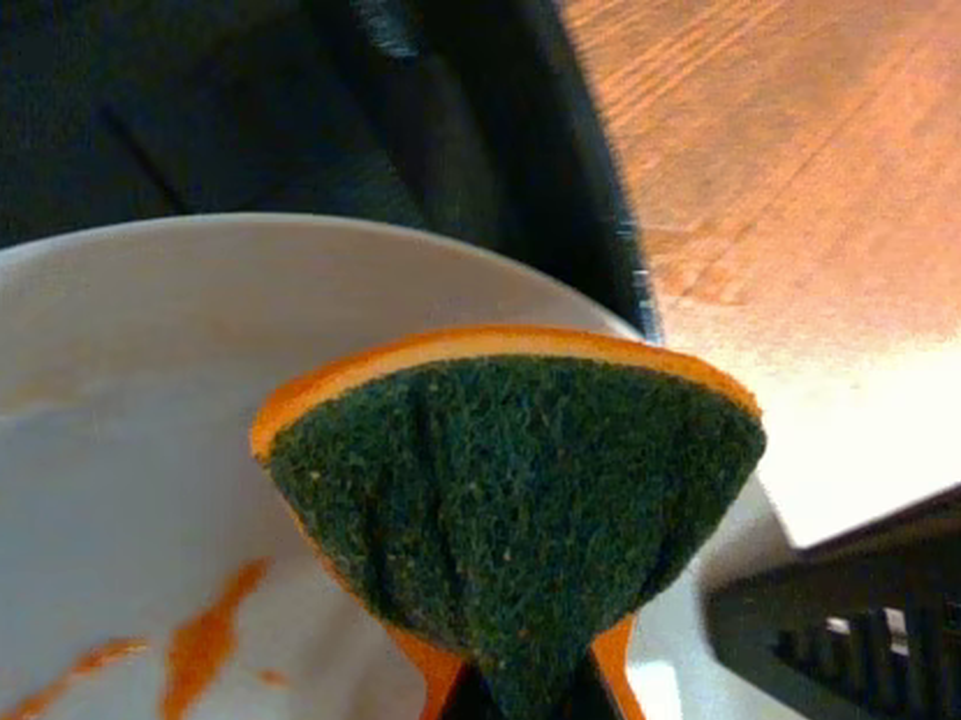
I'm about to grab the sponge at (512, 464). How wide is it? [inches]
1.6 inches.
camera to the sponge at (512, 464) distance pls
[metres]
0.078 metres.
